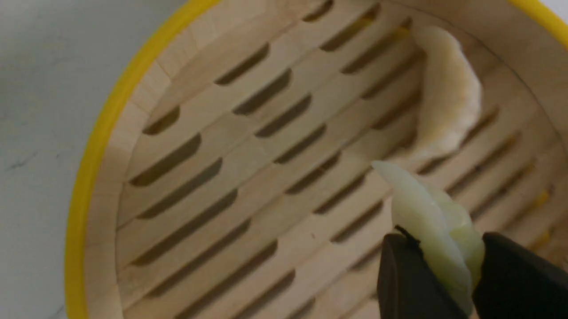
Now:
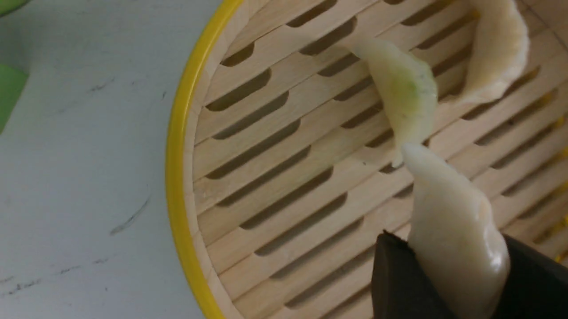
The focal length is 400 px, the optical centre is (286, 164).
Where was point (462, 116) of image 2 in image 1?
[417, 171]
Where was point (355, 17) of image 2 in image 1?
[290, 69]
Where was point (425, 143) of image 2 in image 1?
[380, 204]
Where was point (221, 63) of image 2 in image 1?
[143, 131]
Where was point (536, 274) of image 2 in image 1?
on the gripper
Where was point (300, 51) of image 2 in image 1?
[232, 111]
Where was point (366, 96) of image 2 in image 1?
[309, 156]
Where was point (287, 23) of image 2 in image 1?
[215, 81]
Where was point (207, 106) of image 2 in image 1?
[130, 181]
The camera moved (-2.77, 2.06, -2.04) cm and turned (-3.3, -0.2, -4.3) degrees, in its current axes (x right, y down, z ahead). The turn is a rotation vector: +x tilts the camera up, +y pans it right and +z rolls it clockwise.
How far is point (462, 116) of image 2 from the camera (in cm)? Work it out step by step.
Same point in image 1: (417, 171)
Lens distortion: small
Corrected for the turn = (417, 171) rotated by (3.3, 0.2, 4.3) degrees = (419, 158)
Shift in x = 419 − 462 = -43 px
Pixels from centre = 419 − 286 = 133 px
Depth = (focal length × move right − pixels from centre × move ahead) ÷ shift = (400 × (-2.77) − 133 × (-2.04)) ÷ (-43) = (-1108 − (-271.32)) ÷ (-43) = -836.68 ÷ (-43) = 19.5 cm
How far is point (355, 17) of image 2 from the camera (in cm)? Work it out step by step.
Same point in image 1: (290, 69)
Lens distortion: small
Corrected for the turn = (290, 69) rotated by (3.3, 0.2, 4.3) degrees = (300, 45)
Shift in x = 300 − 355 = -55 px
Pixels from centre = 300 − 286 = 14 px
Depth = (focal length × move right − pixels from centre × move ahead) ÷ shift = (400 × (-2.77) − 14 × (-2.04)) ÷ (-55) = (-1108 − (-28.56)) ÷ (-55) = -1079.44 ÷ (-55) = 19.6 cm
